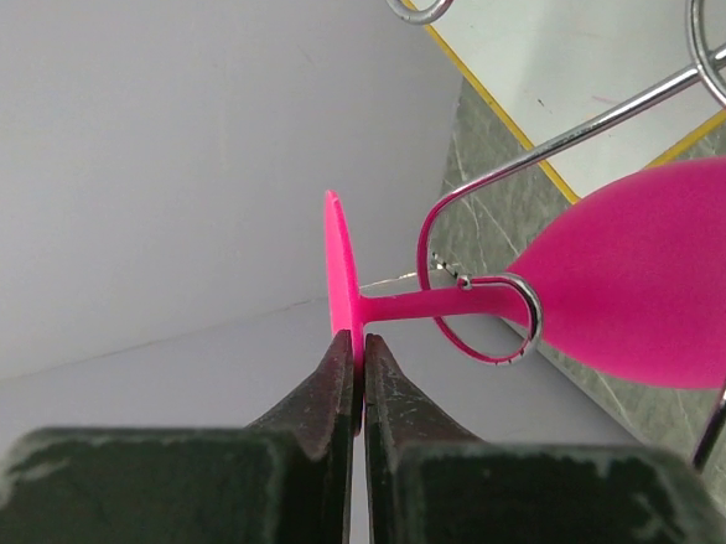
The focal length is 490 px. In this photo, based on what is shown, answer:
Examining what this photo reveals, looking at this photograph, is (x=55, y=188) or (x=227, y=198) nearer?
(x=55, y=188)

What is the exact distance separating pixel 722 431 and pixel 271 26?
1.623ft

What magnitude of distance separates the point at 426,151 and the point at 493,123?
100 mm

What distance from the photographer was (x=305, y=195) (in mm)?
594

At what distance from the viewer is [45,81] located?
412mm

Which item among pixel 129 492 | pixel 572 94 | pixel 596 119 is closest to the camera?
pixel 129 492

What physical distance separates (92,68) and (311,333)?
1.208 ft

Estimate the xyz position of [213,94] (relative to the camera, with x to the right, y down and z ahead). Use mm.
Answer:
(-147, -175, 482)

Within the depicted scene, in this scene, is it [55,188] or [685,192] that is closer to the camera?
[685,192]

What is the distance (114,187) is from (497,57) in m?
0.376

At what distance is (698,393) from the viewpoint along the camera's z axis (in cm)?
42.0

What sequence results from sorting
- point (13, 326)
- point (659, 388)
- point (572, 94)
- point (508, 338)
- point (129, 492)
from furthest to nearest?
point (508, 338), point (13, 326), point (659, 388), point (572, 94), point (129, 492)

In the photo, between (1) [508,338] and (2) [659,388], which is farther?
(1) [508,338]

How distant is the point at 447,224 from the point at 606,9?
37.5cm

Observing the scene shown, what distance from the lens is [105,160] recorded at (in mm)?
464

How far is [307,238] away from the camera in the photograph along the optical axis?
0.629 m

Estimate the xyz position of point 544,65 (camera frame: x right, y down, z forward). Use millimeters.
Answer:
(137, -156, 365)

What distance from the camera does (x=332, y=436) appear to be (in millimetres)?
72

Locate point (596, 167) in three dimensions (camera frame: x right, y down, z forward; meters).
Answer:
(0.159, -0.071, 0.328)

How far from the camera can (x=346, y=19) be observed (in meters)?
0.506

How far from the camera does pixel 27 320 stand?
50.2cm

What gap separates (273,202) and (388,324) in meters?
0.221

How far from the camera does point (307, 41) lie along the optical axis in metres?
0.499
